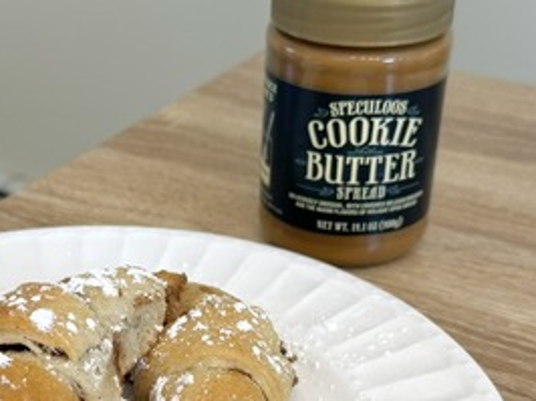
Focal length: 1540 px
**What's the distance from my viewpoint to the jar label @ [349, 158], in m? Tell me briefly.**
Seen from the camera, the jar label @ [349, 158] lies at a depth of 0.627 metres.

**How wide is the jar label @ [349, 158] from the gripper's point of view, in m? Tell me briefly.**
The jar label @ [349, 158] is approximately 0.070 metres in width.

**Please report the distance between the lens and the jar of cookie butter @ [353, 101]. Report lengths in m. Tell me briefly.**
The camera sees the jar of cookie butter @ [353, 101] at a depth of 0.610 metres.

